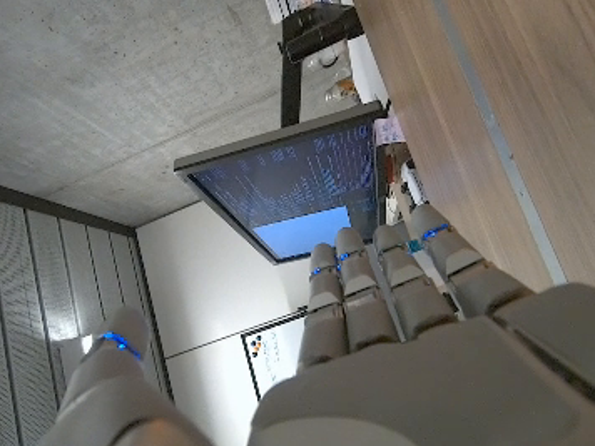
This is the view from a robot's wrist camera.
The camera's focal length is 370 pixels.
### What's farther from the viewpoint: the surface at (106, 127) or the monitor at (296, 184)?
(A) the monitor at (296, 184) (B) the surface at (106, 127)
B

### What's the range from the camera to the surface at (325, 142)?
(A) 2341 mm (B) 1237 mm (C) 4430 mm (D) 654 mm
D

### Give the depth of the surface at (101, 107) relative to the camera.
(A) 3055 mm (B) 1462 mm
B

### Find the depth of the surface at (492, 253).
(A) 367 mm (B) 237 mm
A

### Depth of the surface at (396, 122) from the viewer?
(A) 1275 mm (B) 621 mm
B

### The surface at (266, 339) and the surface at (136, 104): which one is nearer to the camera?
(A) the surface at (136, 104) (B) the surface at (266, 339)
A

